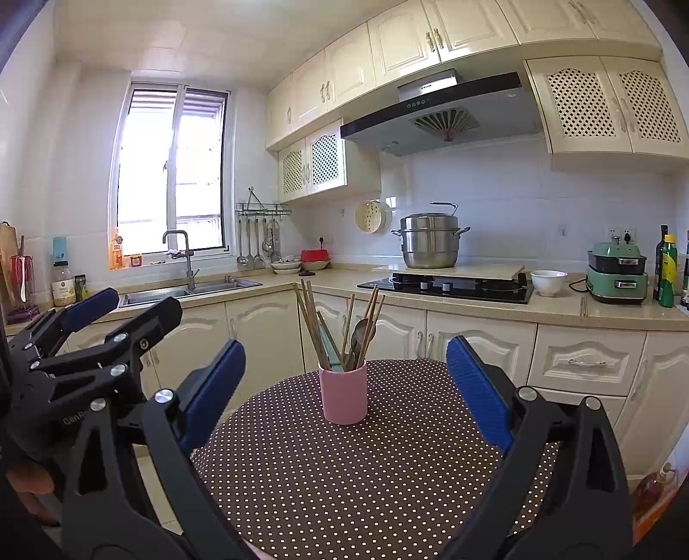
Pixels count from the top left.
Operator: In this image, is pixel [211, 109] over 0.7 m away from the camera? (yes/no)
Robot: Yes
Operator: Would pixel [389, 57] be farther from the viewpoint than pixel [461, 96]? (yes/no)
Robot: Yes
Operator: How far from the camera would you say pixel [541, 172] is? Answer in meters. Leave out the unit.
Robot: 0.824
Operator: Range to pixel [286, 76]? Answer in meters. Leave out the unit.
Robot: 1.469
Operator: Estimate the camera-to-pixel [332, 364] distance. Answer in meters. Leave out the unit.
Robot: 0.374
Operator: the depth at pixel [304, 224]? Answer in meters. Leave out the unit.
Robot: 1.947
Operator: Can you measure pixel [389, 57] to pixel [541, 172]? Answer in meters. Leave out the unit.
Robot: 0.816
